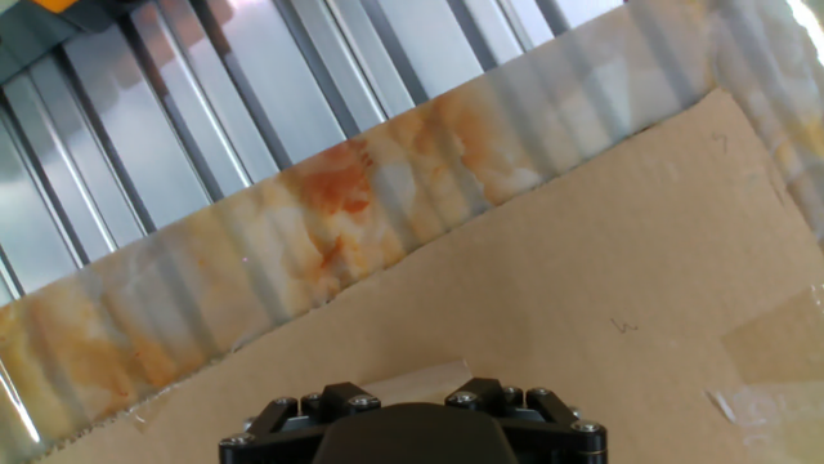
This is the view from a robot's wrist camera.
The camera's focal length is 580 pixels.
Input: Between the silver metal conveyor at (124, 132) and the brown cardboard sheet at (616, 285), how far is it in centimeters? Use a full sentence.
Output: Measured in 3D, the distance from the brown cardboard sheet at (616, 285) to the silver metal conveyor at (124, 132) is 26.9 cm.
